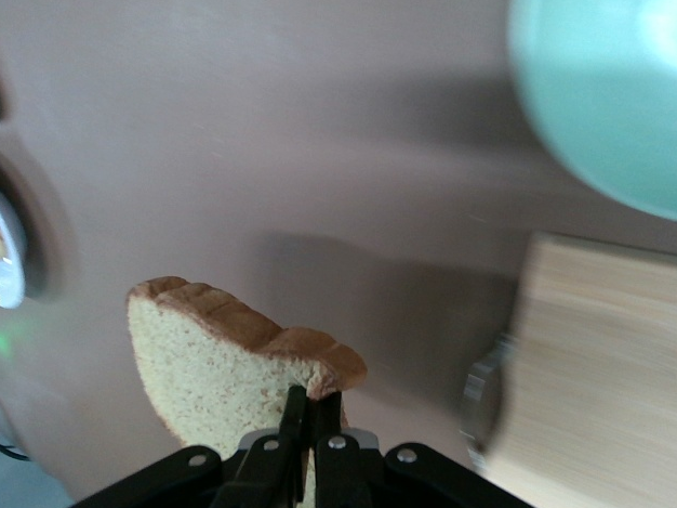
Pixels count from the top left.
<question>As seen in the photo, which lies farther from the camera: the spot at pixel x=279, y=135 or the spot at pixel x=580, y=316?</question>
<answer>the spot at pixel x=279, y=135</answer>
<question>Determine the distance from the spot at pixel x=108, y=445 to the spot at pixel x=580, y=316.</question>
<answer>around 72.4 cm</answer>
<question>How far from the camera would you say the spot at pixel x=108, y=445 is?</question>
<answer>around 66.6 cm</answer>
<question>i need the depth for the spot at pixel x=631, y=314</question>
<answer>around 19.7 cm</answer>
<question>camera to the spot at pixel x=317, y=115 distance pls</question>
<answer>around 25.6 cm</answer>
